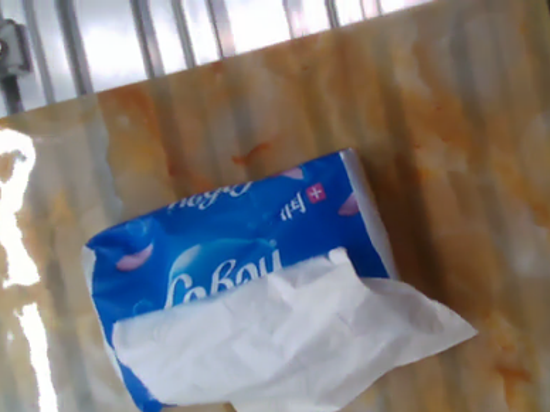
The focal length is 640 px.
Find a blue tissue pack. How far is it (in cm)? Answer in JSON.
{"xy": [237, 232], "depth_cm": 29.8}
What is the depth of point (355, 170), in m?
0.304
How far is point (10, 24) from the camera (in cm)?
34.1
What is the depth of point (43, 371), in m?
0.355
